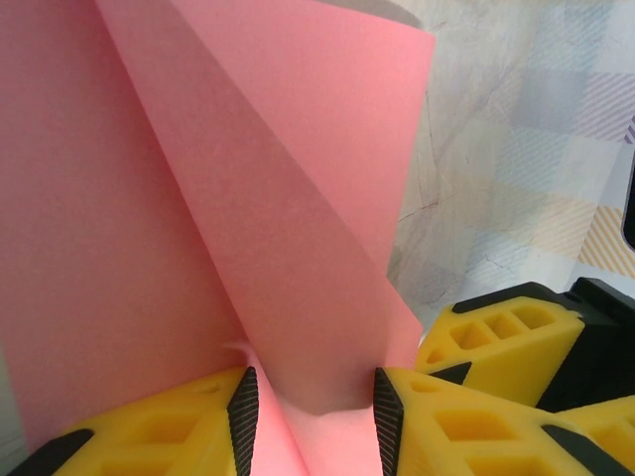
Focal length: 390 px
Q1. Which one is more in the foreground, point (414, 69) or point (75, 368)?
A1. point (75, 368)

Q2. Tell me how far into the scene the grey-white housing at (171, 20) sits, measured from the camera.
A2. not in frame

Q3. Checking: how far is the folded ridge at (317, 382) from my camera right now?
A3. 10.0 centimeters

